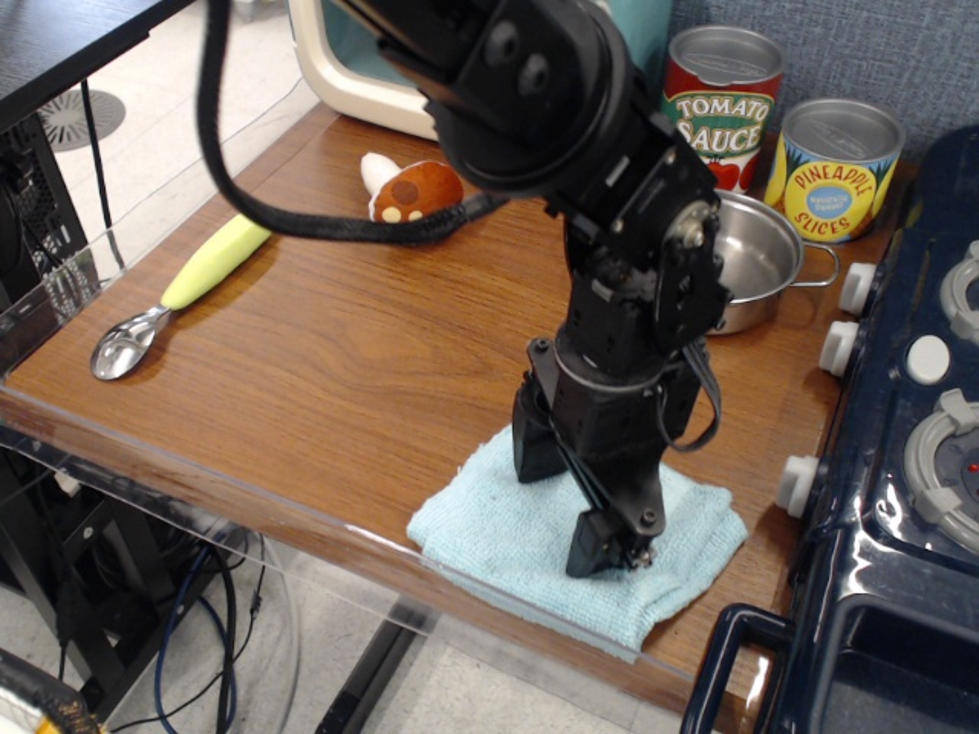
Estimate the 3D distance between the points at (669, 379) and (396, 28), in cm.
18.4
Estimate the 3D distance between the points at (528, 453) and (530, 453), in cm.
0.1
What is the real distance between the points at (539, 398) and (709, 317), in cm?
9.6
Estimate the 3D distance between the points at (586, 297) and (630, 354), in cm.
2.4
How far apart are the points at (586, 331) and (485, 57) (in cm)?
14.7
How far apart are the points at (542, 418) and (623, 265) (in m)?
0.103
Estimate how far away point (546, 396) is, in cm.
37.0
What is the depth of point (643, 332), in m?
0.305
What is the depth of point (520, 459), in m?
0.407
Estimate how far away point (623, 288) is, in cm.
29.8
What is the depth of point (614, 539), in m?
0.346
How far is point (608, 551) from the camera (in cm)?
35.1
